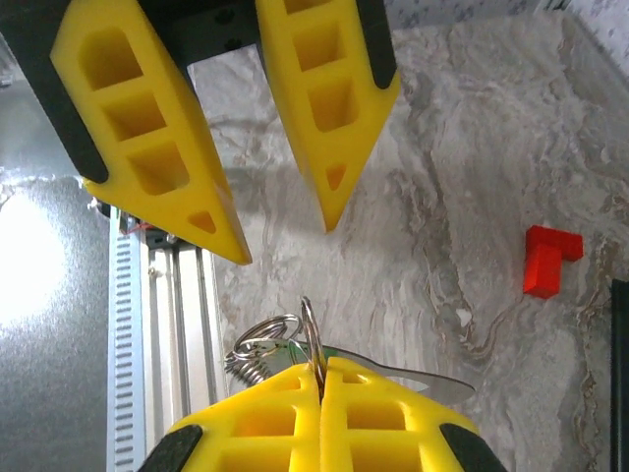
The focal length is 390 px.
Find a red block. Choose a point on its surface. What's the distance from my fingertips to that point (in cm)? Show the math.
Where the fingertips would meet: pixel (320, 381), depth: about 9.3 cm
Red block: pixel (543, 275), depth: about 46.2 cm
Ahead = object depth - fingertip depth = 46.2 - 9.3 = 36.9 cm
Right of the fingertips: about 27.4 cm
Down from the fingertips: about 1.2 cm
Distance = sqrt(ahead^2 + right^2 + down^2) = sqrt(36.9^2 + 27.4^2 + 1.2^2) = 46.0 cm
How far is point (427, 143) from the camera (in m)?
0.585
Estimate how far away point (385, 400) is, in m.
0.072
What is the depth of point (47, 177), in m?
0.543
